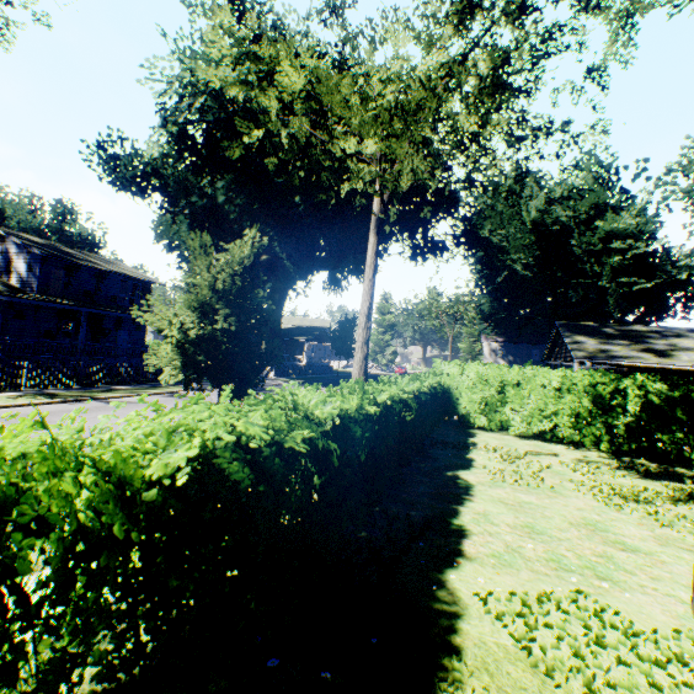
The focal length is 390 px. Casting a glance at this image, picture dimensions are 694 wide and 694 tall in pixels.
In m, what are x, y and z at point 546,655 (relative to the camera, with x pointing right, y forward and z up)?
(2.01, 4.05, -3.08)

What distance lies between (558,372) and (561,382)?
0.75 meters

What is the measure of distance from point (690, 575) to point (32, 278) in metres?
37.0

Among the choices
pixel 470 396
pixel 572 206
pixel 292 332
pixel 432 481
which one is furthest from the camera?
pixel 292 332

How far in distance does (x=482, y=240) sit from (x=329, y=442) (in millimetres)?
42520

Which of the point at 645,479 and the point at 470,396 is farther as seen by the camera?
the point at 470,396

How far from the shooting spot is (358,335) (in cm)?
1933

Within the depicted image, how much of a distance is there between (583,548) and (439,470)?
417 cm

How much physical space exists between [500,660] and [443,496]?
4587 millimetres

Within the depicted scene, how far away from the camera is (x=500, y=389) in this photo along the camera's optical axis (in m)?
17.9

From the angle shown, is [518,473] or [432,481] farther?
[518,473]

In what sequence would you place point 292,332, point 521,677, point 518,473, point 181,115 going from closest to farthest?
point 521,677 < point 518,473 < point 181,115 < point 292,332

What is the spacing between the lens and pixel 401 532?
6.59m

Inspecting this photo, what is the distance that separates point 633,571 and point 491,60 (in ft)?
51.5

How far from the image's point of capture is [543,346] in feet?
197

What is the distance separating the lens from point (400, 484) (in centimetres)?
907

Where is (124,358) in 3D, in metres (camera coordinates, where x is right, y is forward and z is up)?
(-16.75, 30.04, -0.83)

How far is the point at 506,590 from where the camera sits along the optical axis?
16.9 ft

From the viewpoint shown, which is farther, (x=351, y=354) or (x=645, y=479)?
(x=351, y=354)

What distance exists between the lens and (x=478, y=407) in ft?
55.7

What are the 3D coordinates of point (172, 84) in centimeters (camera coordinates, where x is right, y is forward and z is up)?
(-1163, 2578, 1760)

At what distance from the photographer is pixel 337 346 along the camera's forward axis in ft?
151

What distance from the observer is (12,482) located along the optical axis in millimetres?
2192
